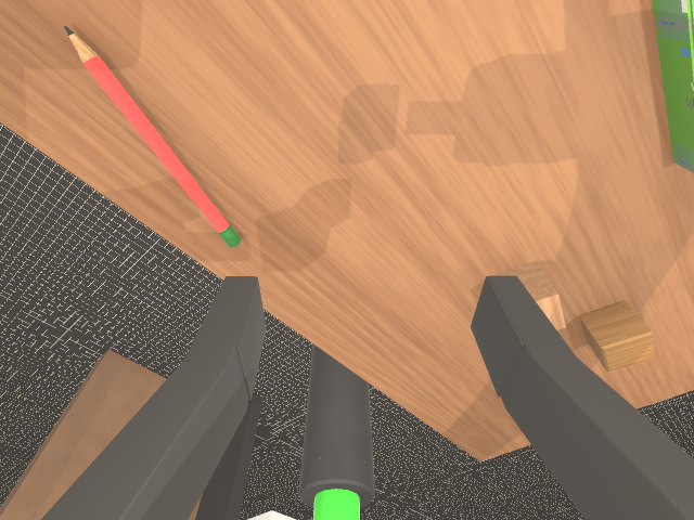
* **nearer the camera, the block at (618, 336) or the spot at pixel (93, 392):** The block at (618, 336)
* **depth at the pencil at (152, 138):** 18.1 centimetres
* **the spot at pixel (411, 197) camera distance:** 21.1 centimetres
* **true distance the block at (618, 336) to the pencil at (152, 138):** 30.8 centimetres
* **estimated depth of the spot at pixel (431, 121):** 18.5 centimetres
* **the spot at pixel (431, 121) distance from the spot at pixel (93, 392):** 152.6 centimetres
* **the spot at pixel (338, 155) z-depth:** 19.6 centimetres
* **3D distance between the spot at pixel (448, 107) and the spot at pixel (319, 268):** 12.3 centimetres
